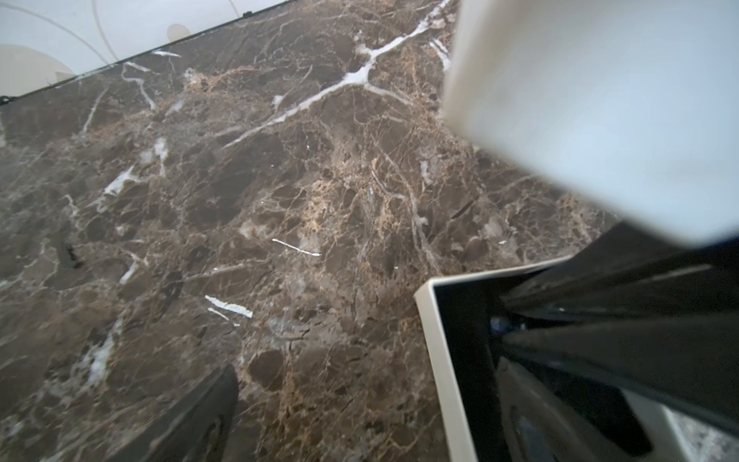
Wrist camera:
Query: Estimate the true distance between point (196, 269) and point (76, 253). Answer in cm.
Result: 6.5 centimeters
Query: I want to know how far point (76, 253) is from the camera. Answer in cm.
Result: 13.7 centimeters
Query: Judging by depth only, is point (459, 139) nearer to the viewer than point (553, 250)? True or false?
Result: false
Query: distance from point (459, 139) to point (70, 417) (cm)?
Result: 23.6 centimeters
